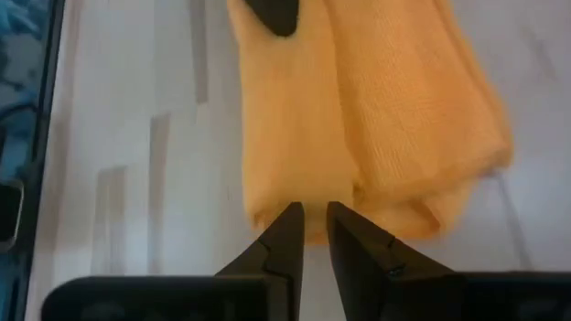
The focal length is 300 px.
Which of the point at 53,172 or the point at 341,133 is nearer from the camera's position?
the point at 341,133

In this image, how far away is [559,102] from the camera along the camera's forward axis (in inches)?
4.53

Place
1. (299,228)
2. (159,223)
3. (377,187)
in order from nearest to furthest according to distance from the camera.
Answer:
(299,228)
(377,187)
(159,223)

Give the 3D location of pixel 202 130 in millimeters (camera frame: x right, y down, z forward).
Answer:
(-47, -17, 168)

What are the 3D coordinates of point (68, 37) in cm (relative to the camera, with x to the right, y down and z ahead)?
(-17.0, -9.7, 23.0)

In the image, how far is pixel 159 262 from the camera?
0.517 feet

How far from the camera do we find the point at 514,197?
0.113 metres

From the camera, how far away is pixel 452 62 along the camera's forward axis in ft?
0.417

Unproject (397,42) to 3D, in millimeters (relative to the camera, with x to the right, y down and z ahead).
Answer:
(52, -55, 137)

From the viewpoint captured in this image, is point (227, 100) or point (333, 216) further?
point (227, 100)

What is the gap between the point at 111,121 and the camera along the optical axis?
19.4 cm

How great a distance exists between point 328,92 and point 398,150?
0.041 meters

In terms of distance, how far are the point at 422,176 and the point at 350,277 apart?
0.060 m

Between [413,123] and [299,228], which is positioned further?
[413,123]

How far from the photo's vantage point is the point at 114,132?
7.49 inches

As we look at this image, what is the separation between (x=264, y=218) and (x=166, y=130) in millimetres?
88

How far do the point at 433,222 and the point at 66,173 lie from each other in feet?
0.726

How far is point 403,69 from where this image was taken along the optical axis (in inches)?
5.23

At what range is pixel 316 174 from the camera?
0.129 meters

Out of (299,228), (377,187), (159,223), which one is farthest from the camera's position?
(159,223)

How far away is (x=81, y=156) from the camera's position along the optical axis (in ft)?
0.641

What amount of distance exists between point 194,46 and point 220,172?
85 millimetres

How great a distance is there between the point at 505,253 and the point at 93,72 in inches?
10.27
